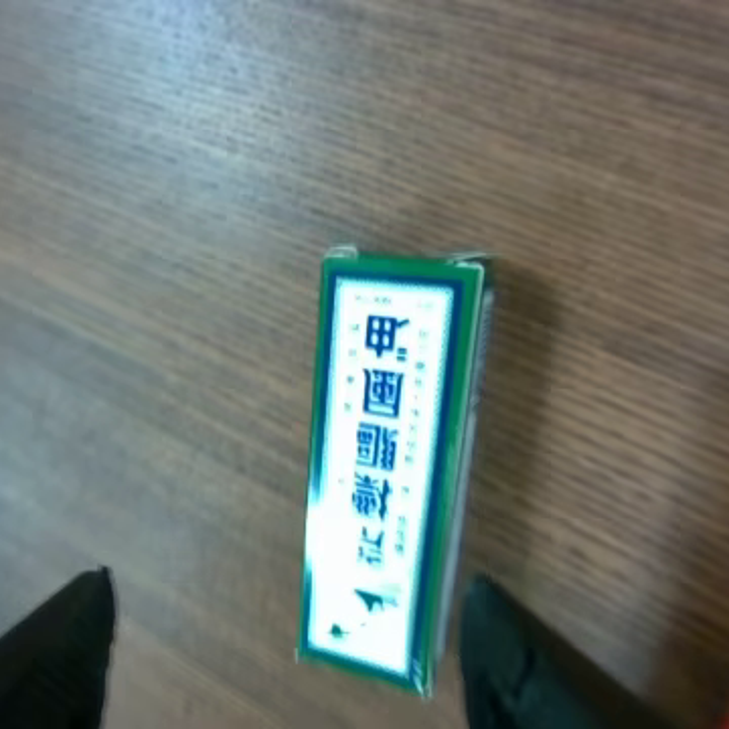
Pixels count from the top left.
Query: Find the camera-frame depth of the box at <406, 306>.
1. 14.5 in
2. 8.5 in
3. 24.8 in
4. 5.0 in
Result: 4
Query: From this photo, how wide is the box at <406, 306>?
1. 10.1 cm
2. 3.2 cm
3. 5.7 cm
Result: 2
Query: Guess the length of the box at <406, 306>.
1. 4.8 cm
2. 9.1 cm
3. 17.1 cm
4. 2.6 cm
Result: 2
